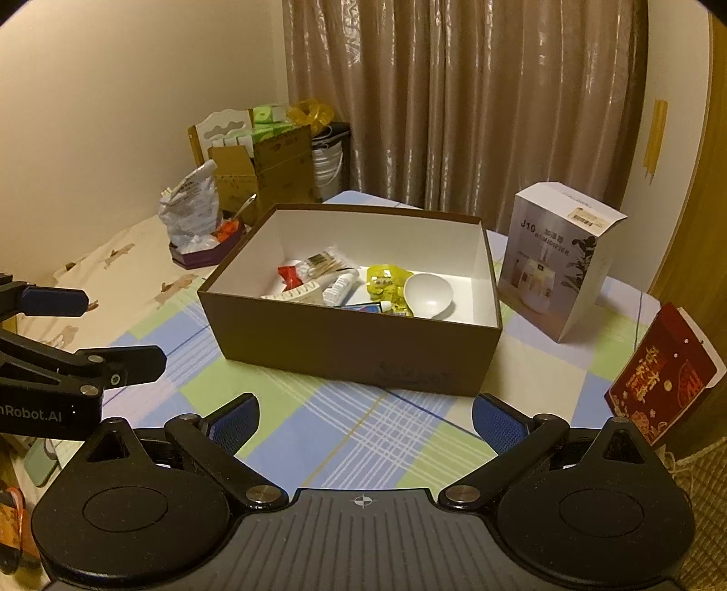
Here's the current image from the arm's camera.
**Question:** Roughly how far is the small tube at (339, 287) from the white humidifier carton at (559, 259) in the actual scene (millimeters)? Return JSON.
**Answer:** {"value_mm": 323}

**Question:** The spot at pixel (304, 138) — depth (millimeters)? Return JSON.
**Answer:** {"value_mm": 1368}

**Question:** Distance from the spot at pixel (131, 445) to the spot at pixel (549, 302) (millimeters)? Return JSON.
**Answer:** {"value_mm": 492}

**Question:** camera to the small tube at (339, 287) distance pls
Report lengths in millimeters. Return JSON.
**Answer:** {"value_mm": 518}

**Question:** Which is closer: the spot at pixel (131, 445), the white humidifier carton at (559, 259)? Return JSON.
**Answer:** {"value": "spot at pixel (131, 445)"}

**Question:** The spot at pixel (433, 45) or the spot at pixel (549, 302): which one is nearer the camera? Return JSON.
**Answer:** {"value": "spot at pixel (549, 302)"}

**Question:** Depth of the spot at pixel (364, 196) from the viewer (millimeters)? Return JSON.
**Answer:** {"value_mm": 832}

**Question:** distance from camera to the spot at pixel (520, 196) (millimeters)? Return JSON.
**Answer:** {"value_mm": 405}

